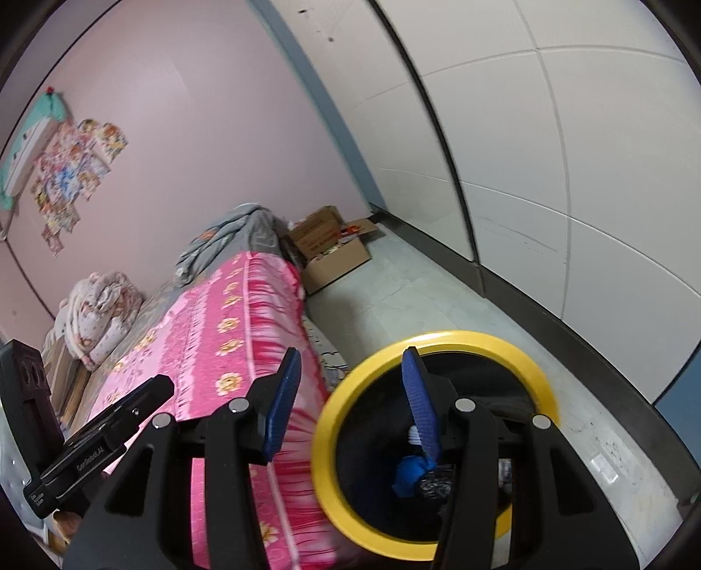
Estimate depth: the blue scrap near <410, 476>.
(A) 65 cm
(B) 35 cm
(B)

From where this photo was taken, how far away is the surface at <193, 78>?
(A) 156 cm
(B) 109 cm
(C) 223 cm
(B)

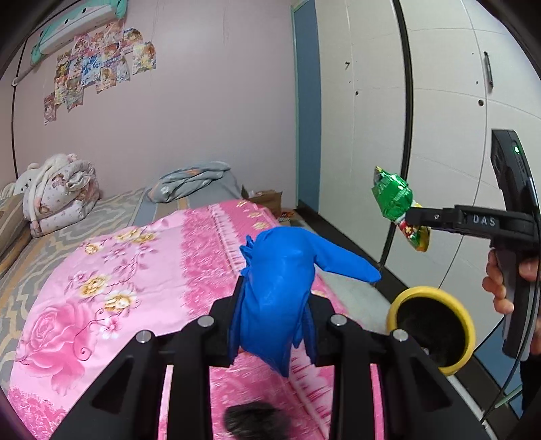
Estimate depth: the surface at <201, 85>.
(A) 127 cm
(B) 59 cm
(A)

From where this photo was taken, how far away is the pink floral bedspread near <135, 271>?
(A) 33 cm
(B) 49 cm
(B)

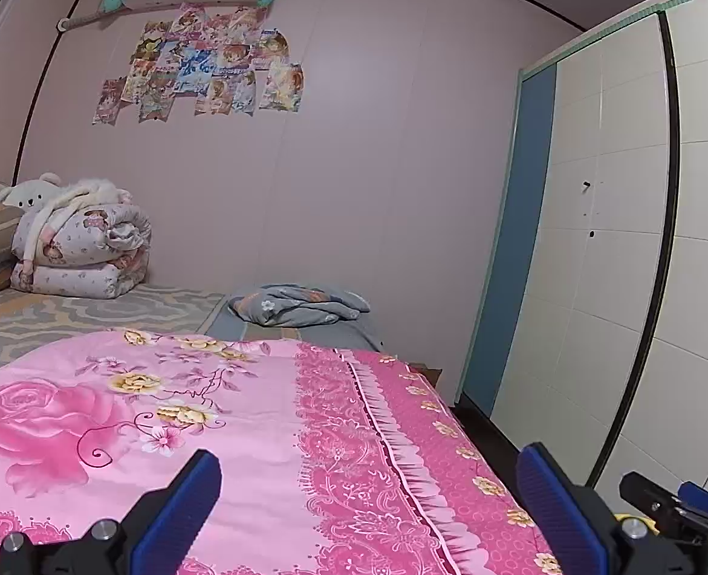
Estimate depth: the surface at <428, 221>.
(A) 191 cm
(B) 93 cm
(A)

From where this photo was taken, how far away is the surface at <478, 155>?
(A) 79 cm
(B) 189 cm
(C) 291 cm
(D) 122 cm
(B)

